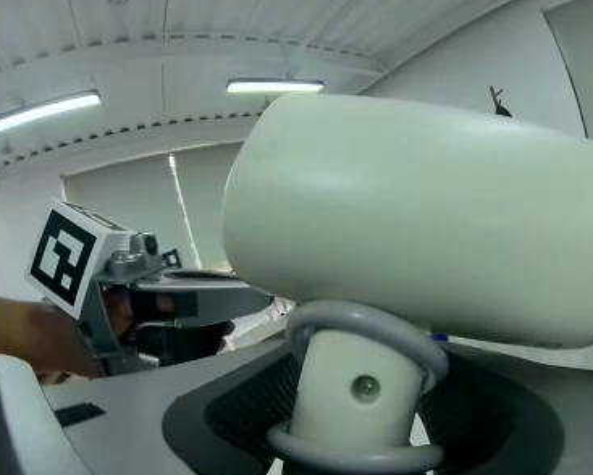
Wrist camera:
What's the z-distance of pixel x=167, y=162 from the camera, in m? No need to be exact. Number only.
3.5
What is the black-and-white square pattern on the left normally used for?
It is a marker that cameras use to track position and orientation.
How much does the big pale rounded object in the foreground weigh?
Can't tell from the photo.
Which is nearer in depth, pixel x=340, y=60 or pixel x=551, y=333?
pixel x=551, y=333
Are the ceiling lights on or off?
They are on.
